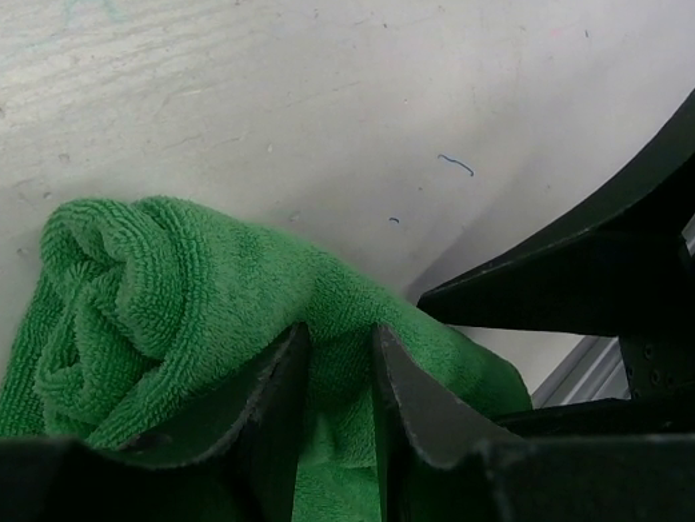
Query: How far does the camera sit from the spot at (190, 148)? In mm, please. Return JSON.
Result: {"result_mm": 160}
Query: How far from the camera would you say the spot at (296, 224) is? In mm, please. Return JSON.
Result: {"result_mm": 185}
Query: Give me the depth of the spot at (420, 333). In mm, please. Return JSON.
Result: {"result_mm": 168}
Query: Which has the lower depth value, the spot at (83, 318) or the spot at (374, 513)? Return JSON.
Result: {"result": "spot at (83, 318)"}
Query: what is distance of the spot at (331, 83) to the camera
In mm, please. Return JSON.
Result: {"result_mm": 189}
